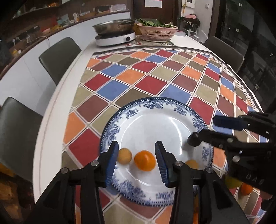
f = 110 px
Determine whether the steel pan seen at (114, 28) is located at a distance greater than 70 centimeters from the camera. no
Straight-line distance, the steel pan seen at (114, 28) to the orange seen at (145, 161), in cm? About 60.1 centimeters, straight-line.
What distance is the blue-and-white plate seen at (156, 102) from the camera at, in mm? Approximately 234 millimeters.
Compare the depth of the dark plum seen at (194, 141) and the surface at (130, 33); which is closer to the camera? The dark plum seen at (194, 141), it seems.
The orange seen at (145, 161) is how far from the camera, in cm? I'd estimate 14.4 centimeters.
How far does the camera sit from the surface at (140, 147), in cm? That's 18.7 centimeters.
